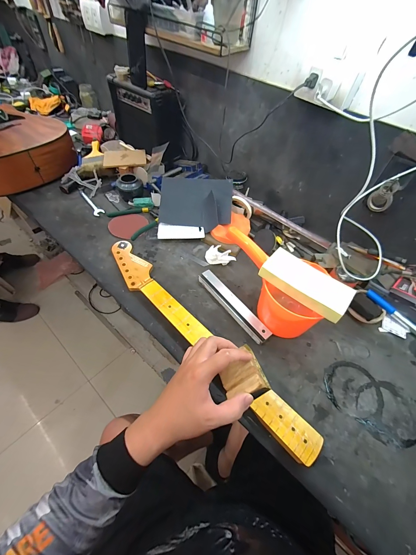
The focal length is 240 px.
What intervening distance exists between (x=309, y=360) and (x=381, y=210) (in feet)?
1.337

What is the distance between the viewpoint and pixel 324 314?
0.439m

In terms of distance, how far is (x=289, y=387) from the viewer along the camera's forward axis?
48.3cm

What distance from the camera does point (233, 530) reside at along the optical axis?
13.68 inches

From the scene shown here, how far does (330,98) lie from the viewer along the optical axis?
0.516 meters

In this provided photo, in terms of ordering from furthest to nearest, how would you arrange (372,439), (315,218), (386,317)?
(315,218), (386,317), (372,439)

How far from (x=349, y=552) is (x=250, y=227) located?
884mm

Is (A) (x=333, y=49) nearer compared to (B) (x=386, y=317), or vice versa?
(A) (x=333, y=49)

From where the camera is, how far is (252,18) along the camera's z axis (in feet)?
1.854

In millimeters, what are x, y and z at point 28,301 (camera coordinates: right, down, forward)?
(-1113, 149, 1455)

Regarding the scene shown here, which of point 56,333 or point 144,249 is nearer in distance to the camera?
point 144,249

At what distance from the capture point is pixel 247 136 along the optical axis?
0.738 m

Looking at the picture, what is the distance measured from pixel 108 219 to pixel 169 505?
752 mm

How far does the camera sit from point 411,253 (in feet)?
2.015

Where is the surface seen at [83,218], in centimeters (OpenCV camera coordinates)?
(-39.8, -18.7, 74.8)

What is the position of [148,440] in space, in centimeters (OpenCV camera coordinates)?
(-7.9, 21.6, 31.2)

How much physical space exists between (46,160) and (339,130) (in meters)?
0.902

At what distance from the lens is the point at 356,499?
0.384 meters

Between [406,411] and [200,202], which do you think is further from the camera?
[200,202]

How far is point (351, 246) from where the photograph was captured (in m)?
0.685

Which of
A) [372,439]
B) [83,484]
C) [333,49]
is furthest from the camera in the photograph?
[333,49]

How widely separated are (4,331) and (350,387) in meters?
1.647

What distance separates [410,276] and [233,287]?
0.459 m
